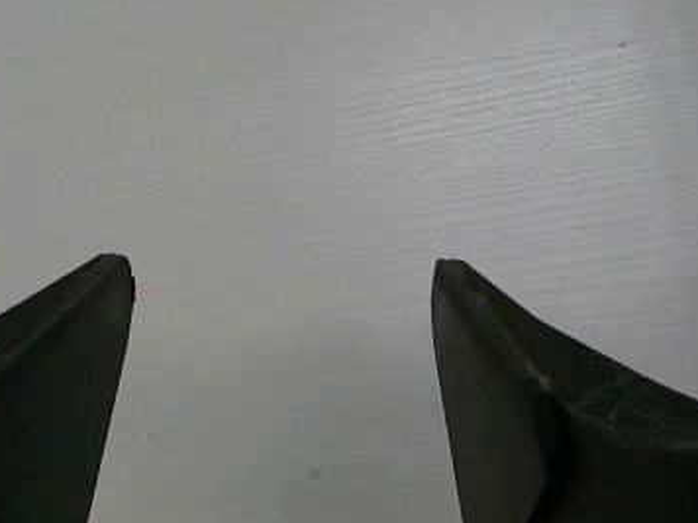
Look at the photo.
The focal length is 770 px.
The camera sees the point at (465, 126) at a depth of 12.9 inches.
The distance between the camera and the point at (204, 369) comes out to 13.3 inches.
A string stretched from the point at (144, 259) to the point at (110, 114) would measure 2.8 inches.
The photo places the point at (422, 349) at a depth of 12.7 inches.
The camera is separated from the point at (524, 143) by 12.8 inches.
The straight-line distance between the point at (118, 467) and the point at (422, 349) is 5.6 inches.
